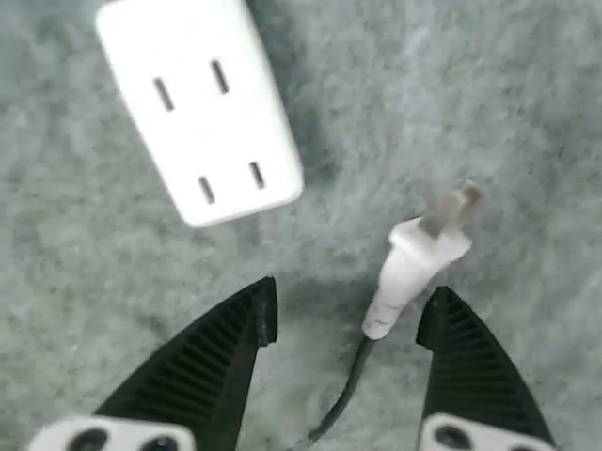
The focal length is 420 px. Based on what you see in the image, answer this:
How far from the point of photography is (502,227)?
12.4 centimetres

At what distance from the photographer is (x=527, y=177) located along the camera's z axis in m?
0.118

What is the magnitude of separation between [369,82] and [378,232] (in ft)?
0.138

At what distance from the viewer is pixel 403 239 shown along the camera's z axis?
0.117m

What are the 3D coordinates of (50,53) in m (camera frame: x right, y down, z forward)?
(-0.063, -0.042, 0.103)

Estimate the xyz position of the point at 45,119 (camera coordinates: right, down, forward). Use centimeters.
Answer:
(-6.8, -2.7, 10.9)

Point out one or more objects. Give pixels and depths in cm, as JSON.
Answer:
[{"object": "white plug", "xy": [422, 256], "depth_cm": 11.5}]

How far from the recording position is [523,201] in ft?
0.398

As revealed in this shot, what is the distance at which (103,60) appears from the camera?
104mm

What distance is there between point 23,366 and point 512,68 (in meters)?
0.173

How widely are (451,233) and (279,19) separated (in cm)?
7.1

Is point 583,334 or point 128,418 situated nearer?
point 128,418

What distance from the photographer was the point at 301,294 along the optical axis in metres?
0.132

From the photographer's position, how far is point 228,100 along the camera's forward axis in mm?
88

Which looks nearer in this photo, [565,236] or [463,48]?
[463,48]

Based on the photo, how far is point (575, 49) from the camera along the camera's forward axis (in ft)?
0.347

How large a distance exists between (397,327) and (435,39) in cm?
8.6

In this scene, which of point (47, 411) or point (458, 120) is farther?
point (47, 411)
